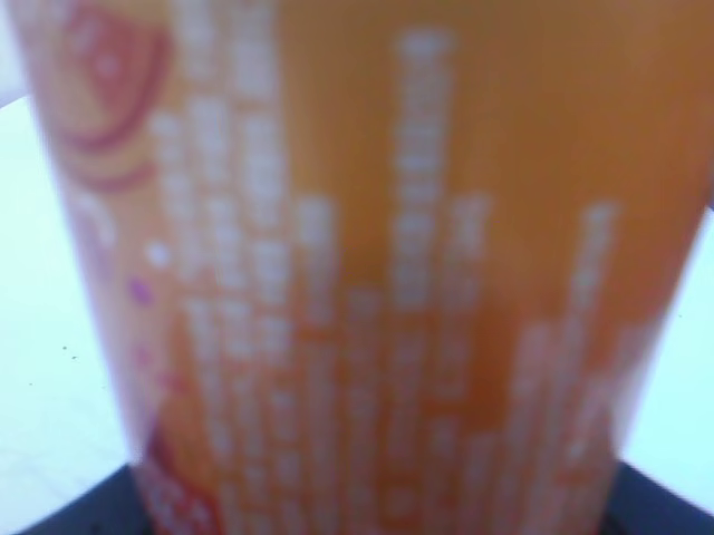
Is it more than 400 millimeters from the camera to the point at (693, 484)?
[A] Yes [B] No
B
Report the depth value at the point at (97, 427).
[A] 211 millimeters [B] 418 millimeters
A
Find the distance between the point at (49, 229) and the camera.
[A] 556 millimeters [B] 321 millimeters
B
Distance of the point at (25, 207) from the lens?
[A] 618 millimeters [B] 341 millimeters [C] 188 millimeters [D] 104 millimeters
B
